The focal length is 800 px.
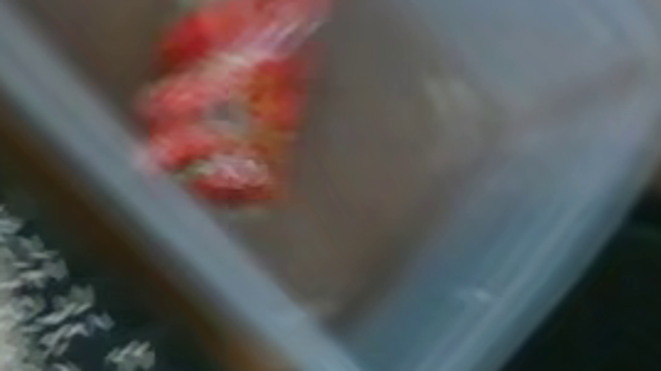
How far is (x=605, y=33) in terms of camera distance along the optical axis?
31.5 cm

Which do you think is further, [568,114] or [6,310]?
[568,114]

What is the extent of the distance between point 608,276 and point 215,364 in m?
0.204

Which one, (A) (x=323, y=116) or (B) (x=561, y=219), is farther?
(A) (x=323, y=116)

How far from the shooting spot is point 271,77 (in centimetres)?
33.5

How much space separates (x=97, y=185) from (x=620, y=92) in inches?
8.25

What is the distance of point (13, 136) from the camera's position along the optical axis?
29.7 cm

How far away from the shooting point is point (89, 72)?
31.7 centimetres

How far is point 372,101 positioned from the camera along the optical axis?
367 millimetres

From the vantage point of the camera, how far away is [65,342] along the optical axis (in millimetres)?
285

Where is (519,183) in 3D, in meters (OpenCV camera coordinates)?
(0.081, 0.000, 0.345)

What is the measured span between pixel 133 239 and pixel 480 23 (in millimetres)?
174

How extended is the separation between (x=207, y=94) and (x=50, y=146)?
64 mm

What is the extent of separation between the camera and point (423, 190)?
36.8cm

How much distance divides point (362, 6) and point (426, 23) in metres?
0.030

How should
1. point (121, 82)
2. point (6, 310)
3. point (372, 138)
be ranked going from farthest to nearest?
point (372, 138)
point (121, 82)
point (6, 310)

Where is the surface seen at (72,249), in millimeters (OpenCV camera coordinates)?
(-96, 24, 294)

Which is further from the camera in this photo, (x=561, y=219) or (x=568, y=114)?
(x=568, y=114)

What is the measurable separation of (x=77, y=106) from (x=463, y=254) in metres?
0.177

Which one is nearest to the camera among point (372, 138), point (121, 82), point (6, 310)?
point (6, 310)

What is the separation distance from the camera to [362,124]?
0.362 meters

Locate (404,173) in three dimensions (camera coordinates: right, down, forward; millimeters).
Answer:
(33, -5, 366)

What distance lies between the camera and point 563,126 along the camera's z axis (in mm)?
351
